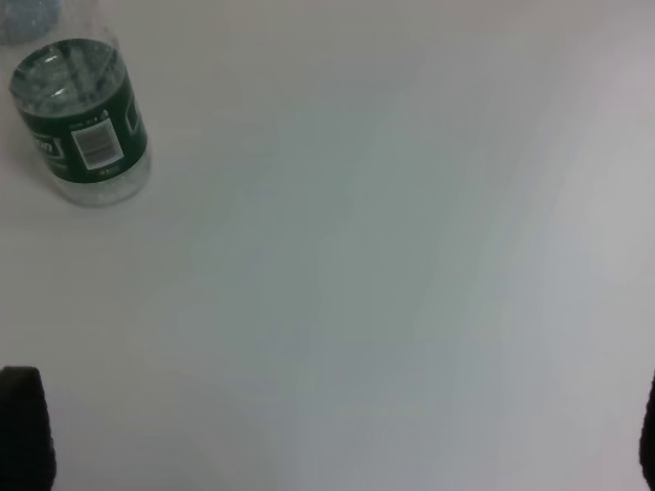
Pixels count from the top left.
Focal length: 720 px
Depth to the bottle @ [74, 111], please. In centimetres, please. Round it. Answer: 34
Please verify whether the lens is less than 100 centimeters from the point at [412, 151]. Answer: yes
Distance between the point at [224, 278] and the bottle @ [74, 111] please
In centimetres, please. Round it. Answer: 11
